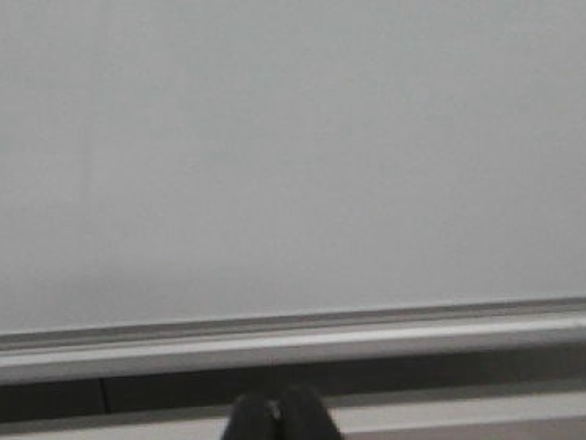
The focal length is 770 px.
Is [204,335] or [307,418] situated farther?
[204,335]

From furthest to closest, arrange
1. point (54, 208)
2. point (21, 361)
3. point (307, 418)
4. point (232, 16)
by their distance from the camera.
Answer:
point (21, 361) → point (54, 208) → point (232, 16) → point (307, 418)

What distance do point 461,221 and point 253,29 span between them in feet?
0.30

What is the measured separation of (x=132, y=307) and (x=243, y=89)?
0.09m

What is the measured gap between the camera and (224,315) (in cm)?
26.4

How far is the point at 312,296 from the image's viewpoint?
26.3 centimetres

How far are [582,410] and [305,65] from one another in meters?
0.17

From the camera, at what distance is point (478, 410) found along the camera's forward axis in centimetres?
29.6

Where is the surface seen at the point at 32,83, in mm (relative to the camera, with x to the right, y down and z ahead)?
(-73, -38, 220)

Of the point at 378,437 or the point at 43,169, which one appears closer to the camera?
the point at 43,169

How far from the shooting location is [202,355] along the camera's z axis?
0.26 metres

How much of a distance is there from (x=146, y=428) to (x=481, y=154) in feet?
0.52

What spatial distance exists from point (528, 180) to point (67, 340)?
161mm

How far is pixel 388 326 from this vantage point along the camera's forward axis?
26.8 centimetres

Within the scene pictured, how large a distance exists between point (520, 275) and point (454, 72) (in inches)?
3.08

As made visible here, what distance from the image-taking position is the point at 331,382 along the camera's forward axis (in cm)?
30.0

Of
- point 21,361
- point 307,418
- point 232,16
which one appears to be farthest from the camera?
point 21,361

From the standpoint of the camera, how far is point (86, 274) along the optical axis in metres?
0.25

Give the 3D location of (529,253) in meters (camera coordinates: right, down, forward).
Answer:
(0.079, 0.011, 0.262)

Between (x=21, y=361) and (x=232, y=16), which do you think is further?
(x=21, y=361)

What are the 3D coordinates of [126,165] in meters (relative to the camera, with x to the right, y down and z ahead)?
(-0.050, -0.016, 0.234)

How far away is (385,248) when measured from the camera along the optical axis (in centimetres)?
25.6

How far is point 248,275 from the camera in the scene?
0.26 m
